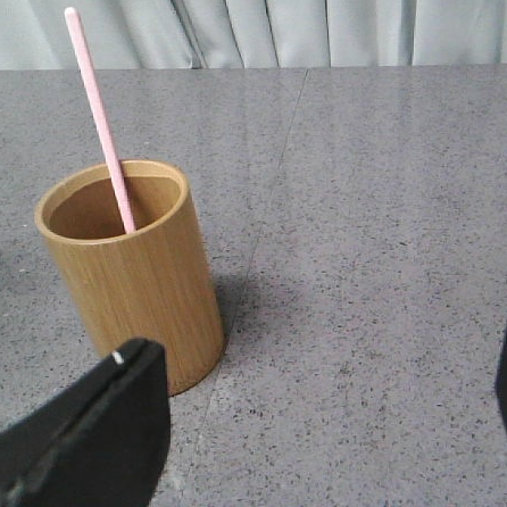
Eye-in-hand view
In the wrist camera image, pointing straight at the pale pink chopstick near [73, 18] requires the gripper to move up.
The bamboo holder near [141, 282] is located 21.0 centimeters from the end effector's fingertips.
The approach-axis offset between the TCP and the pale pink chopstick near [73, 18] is 23.4 centimeters.
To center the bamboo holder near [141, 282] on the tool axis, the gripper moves 9.9 centimeters left and 6.6 centimeters down.
